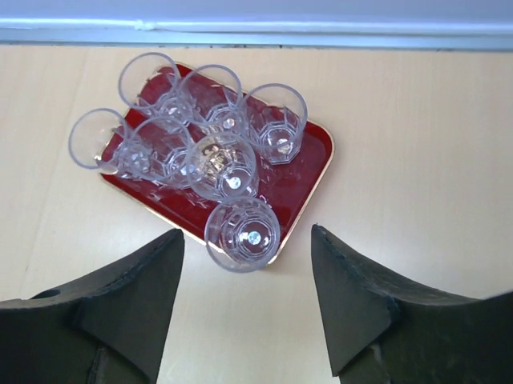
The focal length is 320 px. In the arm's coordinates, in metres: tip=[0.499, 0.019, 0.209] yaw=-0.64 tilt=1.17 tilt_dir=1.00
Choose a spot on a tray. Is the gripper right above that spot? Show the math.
Tray: at (287, 186)
Going straight down, the gripper lands at: (283, 262)
Error right in the picture ≈ 0.008 m
Error up in the picture ≈ 0.078 m
Picture right, in the arm's axes = (cos(yaw), sin(yaw)) = (cos(-0.64), sin(-0.64)) = (0.802, -0.597)
Picture up, in the arm's axes = (-sin(yaw), cos(yaw)) = (0.597, 0.802)
Move = error right × picture right + error up × picture up = 0.008 × (0.802, -0.597) + 0.078 × (0.597, 0.802) = (0.053, 0.058) m
Goal = tip + move = (0.499, 0.019) + (0.053, 0.058) = (0.552, 0.077) m
Length of the move = √(0.053² + 0.058²) = 0.079 m
Lined up (within 0.02 m)? 0.079 ≥ 0.02, so no
